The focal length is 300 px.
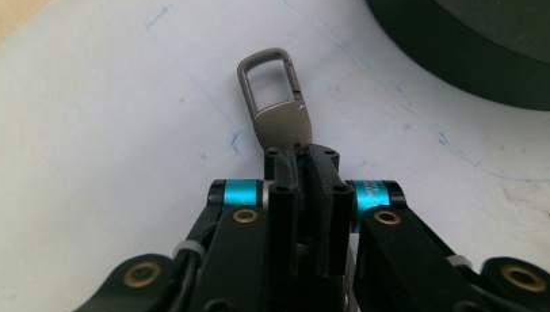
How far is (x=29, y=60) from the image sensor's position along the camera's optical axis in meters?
0.14

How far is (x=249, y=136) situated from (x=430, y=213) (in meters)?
0.07

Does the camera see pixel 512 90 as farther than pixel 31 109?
No

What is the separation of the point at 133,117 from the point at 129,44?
0.115ft

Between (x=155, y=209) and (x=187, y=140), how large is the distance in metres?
0.03

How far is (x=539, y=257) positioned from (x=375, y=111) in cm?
7.5

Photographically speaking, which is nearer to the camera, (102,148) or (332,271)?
(332,271)

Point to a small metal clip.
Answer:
(278, 103)

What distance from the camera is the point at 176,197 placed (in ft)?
0.39

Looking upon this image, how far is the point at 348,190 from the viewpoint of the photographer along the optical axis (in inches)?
2.92

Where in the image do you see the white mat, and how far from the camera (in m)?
(92, 129), 0.129 m

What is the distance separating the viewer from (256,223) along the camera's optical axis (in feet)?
0.23

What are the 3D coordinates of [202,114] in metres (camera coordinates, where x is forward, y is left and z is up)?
(0.124, 0.031, 0.017)

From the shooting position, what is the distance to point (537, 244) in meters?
0.10

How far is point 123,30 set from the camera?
0.14 metres

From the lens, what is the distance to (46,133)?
132mm

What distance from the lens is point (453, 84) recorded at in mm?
113

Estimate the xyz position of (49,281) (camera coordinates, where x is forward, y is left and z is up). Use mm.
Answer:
(121, 95, -53)

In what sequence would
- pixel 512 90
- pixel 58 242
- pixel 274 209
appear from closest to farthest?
pixel 274 209 < pixel 512 90 < pixel 58 242
